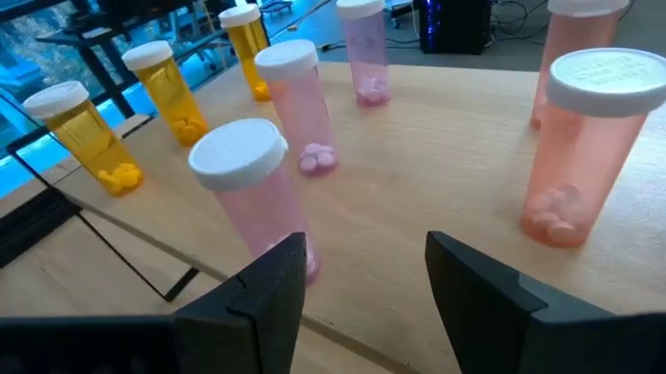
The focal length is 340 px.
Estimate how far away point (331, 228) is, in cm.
14.7
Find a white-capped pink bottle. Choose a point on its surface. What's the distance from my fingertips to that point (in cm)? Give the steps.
Where the fingertips would meet: pixel (372, 245), depth ≈ 10.9 cm
White-capped pink bottle: pixel (287, 60), depth ≈ 13.5 cm
Forward = object depth - fingertip depth = 13.5 - 10.9 = 2.6 cm
Right of the fingertips ≈ -3.2 cm
Down from the fingertips ≈ -7.0 cm
Distance = √(forward² + right² + down²) = √(2.6² + (-3.2)² + (-7.0)²) = 8.1 cm
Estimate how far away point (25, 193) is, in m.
0.51
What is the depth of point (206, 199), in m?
0.18
